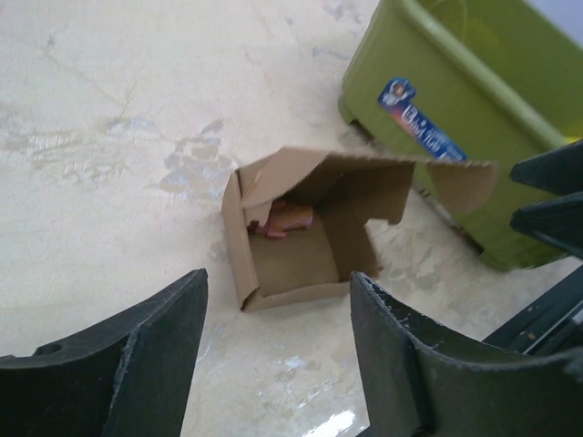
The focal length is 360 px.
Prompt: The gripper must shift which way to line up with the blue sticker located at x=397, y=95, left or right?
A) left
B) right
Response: B

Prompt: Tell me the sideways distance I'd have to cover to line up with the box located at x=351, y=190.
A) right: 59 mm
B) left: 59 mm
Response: A

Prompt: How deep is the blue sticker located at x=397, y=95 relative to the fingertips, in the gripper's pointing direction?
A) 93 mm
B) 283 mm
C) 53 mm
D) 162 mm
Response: B

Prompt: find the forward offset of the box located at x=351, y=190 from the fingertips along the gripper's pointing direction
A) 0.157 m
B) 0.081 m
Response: A

